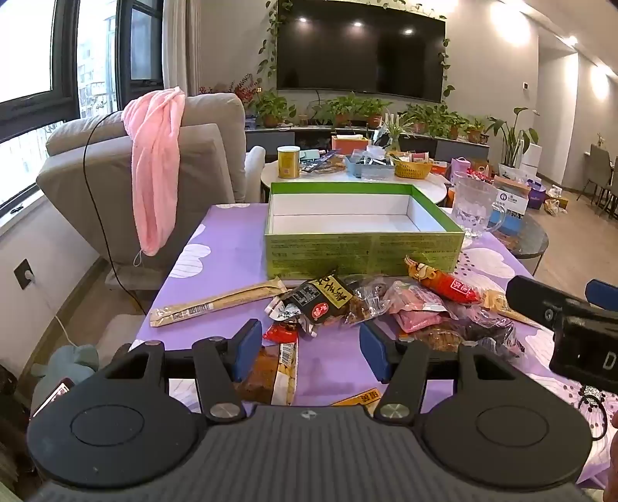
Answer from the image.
**How far into the scene is the pink towel seen at (155, 162), counting from the camera? Give it in meters. No need to be exact. Answer in a sentence.**
From the viewpoint of this photo, the pink towel seen at (155, 162) is 0.51 m away.

**How far into the scene is the green box seen at (363, 251), counting from the camera? Give it in meters. No need to be exact. Answer in a sentence.**
From the viewpoint of this photo, the green box seen at (363, 251) is 0.37 m away.

**How far into the scene is the long tan packet seen at (216, 303), counting from the camera? Give it in meters. No need to be exact. Answer in a sentence.**
From the viewpoint of this photo, the long tan packet seen at (216, 303) is 0.33 m away.

**How far into the scene is the pink packet seen at (415, 305), counting from the camera? Give it in meters. No need to be exact. Answer in a sentence.**
From the viewpoint of this photo, the pink packet seen at (415, 305) is 0.28 m away.

**How far into the scene is the red packet seen at (448, 284), counting from the camera? Give it in meters. No need to be exact. Answer in a sentence.**
From the viewpoint of this photo, the red packet seen at (448, 284) is 0.29 m away.

**How far into the scene is the white round table seen at (429, 185), counting from the camera? Give it in meters. No need to be exact. Answer in a sentence.**
From the viewpoint of this photo, the white round table seen at (429, 185) is 1.07 m away.

